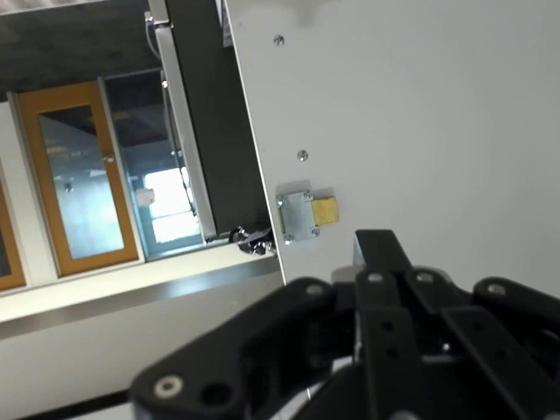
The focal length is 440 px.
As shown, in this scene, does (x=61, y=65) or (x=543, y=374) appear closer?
(x=543, y=374)

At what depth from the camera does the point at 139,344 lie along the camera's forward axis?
2998mm

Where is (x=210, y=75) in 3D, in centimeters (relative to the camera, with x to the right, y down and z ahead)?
(-32.8, -64.0, 208.0)

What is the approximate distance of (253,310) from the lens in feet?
0.362

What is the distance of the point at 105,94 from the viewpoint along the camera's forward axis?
16.355 ft

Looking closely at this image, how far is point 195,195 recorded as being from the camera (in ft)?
6.874

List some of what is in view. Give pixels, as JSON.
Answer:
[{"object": "metal latch", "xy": [298, 216]}]

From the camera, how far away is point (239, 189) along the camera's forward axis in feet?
6.869

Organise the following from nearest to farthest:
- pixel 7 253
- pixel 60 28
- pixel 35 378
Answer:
pixel 35 378, pixel 60 28, pixel 7 253

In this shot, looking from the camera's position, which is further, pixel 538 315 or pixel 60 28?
pixel 60 28

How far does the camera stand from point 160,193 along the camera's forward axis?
5001 mm

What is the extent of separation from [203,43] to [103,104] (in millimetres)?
3364

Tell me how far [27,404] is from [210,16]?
9.057ft

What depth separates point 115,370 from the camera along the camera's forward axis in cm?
299.5

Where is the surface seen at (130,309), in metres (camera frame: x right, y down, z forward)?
(-1.012, 0.679, 2.998)

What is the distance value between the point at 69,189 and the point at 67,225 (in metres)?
0.410

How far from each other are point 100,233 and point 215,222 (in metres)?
3.407

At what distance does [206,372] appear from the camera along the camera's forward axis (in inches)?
3.52
